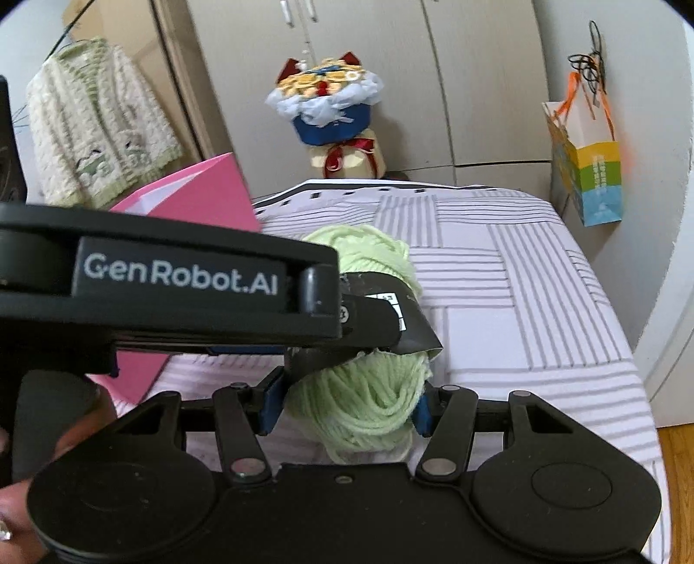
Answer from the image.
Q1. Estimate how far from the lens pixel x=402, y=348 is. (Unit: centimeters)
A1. 11.3 centimeters

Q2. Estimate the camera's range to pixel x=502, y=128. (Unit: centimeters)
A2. 81.0 centimeters

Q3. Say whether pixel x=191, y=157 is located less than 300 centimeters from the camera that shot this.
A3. yep

